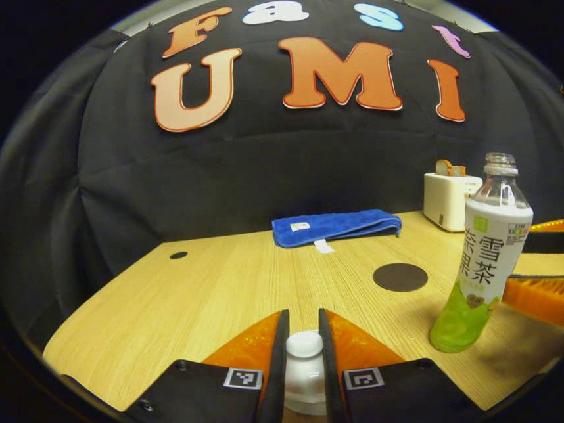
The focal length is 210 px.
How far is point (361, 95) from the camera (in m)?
0.474
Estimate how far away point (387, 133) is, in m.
0.527
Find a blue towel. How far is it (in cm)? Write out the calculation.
Location: (334, 225)
Edge pixels: (274, 234), (399, 219)
Apparent size = sqrt((399 - 274)^2 + (234 - 219)^2) = 126 px
Actual size: about 35.0 cm
Distance = focal length * actual size / apparent size = 210 * 35.0 / 126 = 58.3 cm
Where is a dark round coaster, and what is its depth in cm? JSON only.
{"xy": [401, 278], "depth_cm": 32.4}
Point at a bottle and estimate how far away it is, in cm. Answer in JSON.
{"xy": [471, 299], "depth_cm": 12.4}
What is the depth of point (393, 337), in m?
0.199
